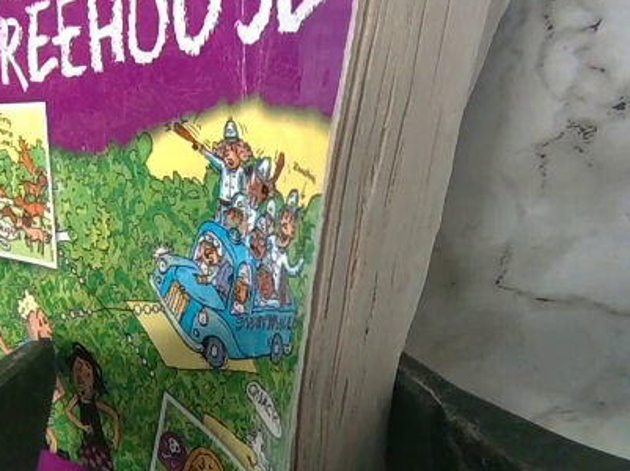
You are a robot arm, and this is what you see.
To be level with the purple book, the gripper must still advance 22mm.
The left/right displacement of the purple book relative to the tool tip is 9mm to the left.
